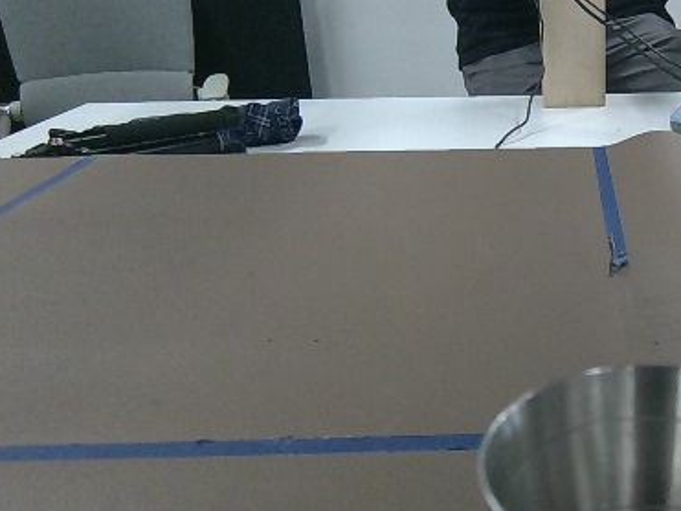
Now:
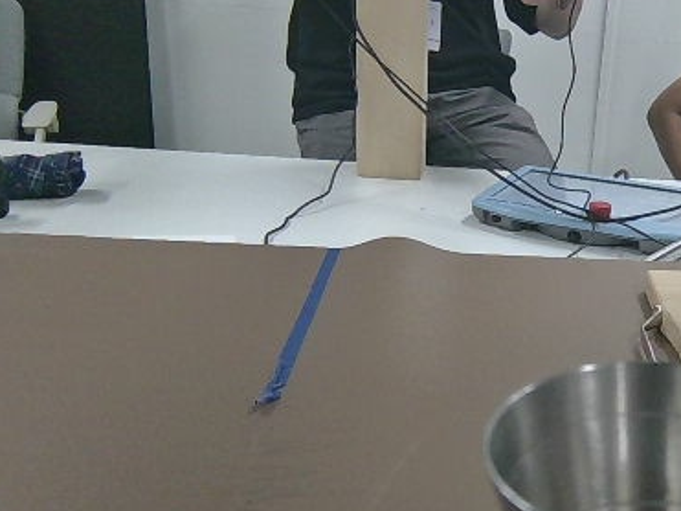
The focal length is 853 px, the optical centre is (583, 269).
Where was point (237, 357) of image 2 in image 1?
[566, 235]
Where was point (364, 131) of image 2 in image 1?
[550, 60]
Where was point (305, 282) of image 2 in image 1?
[588, 173]
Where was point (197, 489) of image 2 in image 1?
[600, 335]
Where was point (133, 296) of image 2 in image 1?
[440, 194]
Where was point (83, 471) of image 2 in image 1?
[488, 325]
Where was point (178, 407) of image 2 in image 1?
[540, 274]
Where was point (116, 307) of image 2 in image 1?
[432, 203]
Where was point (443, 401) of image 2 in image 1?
out of view
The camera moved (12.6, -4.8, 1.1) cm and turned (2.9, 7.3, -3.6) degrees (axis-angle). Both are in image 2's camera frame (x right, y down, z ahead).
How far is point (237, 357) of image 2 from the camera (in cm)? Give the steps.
In image 1: (566, 235)
Lens distortion: small
Corrected for the turn = (566, 235) rotated by (-2.9, -7.3, 3.6) degrees = (457, 274)
Shift in x = 457 - 237 = 220 px
Pixels from centre = 457 - 583 = -126 px
Depth = (focal length × move right - pixels from centre × move ahead) / shift = (853 × 12.6 - (-126) × 1.1) / 220 = (10747.8 - (-138.6)) / 220 = 10886.4 / 220 = 49.5 cm
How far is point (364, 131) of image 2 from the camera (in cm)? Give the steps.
In image 1: (550, 60)
Lens distortion: small
Corrected for the turn = (550, 60) rotated by (-2.9, -7.3, 3.6) degrees = (453, 98)
Shift in x = 453 - 364 = 89 px
Pixels from centre = 453 - 583 = -130 px
Depth = (focal length × move right - pixels from centre × move ahead) / shift = (853 × 12.6 - (-130) × 1.1) / 89 = (10747.8 - (-143)) / 89 = 10890.8 / 89 = 122.4 cm
